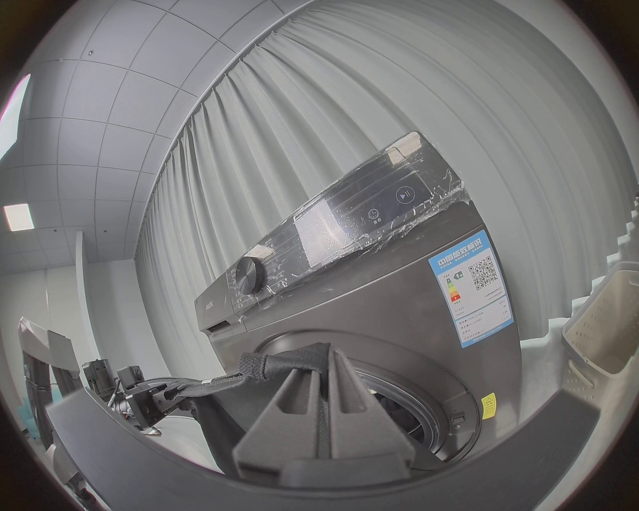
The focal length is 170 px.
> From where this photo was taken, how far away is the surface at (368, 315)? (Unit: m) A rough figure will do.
0.19 metres
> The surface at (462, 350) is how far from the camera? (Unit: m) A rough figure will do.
0.15 metres
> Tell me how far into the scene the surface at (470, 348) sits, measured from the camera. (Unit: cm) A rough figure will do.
14 centimetres
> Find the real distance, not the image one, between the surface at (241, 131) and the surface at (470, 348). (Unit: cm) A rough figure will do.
152 centimetres
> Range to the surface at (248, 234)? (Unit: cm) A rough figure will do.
101 centimetres
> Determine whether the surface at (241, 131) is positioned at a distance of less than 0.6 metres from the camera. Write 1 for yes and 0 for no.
0
